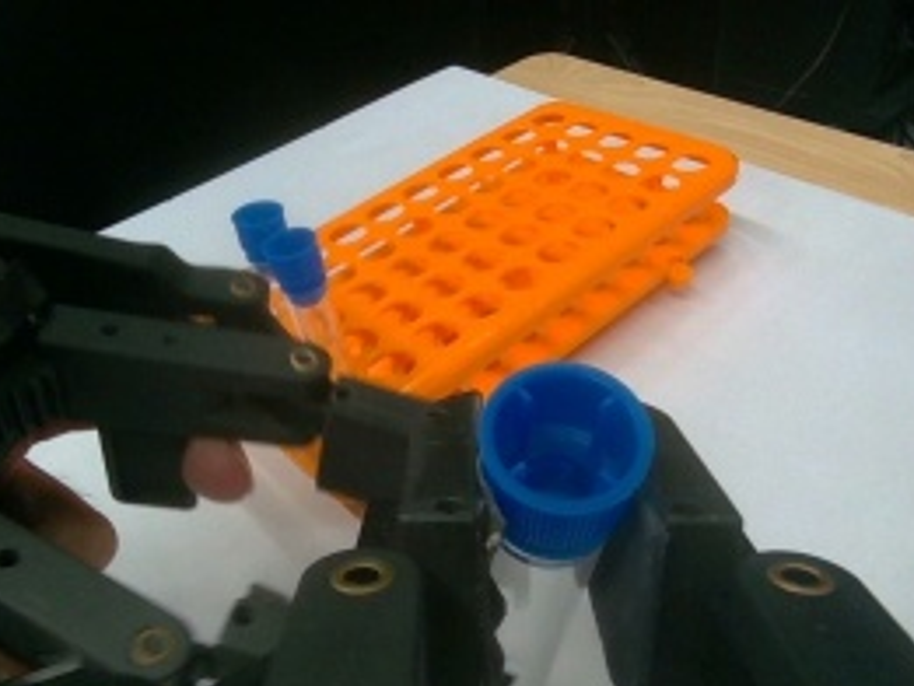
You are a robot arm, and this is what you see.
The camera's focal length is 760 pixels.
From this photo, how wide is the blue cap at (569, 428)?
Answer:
1.8 centimeters
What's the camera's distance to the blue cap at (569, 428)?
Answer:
8.5 centimeters
